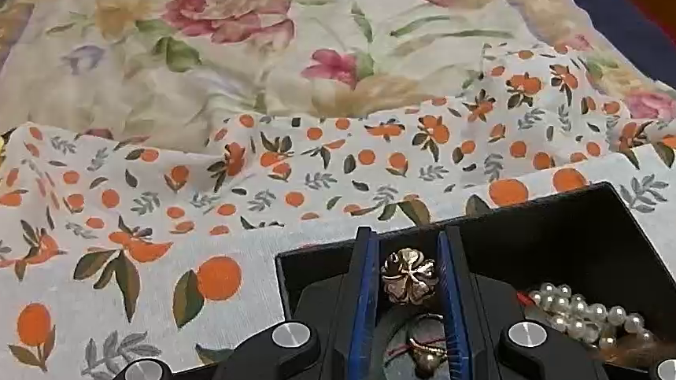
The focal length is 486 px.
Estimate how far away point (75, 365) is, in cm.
14.9
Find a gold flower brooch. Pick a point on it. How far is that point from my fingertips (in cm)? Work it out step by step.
Where the fingertips would meet: at (409, 248), depth ≈ 13.1 cm
Gold flower brooch: at (409, 277), depth ≈ 12.7 cm
Forward = object depth − fingertip depth = 12.7 − 13.1 = -0.4 cm
Right of the fingertips ≈ 0.0 cm
Down from the fingertips ≈ 0.7 cm
Distance = √(forward² + right² + down²) = √((-0.4)² + 0.0² + 0.7²) = 0.8 cm
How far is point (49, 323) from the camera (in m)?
0.159
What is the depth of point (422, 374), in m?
0.159
